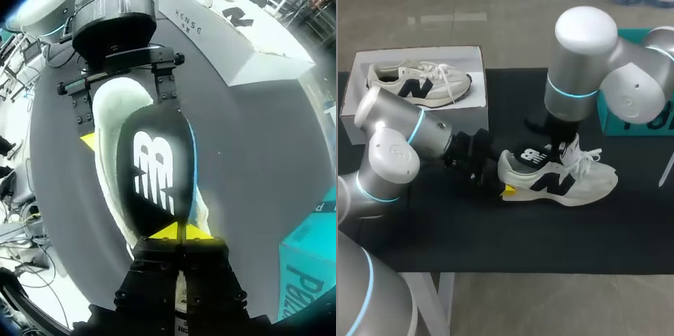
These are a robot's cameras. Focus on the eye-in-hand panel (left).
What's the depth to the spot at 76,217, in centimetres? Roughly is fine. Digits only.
19

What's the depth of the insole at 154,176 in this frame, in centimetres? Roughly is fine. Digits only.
11

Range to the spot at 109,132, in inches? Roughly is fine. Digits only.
5

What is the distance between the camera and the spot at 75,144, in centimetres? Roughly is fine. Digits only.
20

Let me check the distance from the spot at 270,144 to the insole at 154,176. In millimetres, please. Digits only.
228

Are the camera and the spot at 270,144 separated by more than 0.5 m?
No.

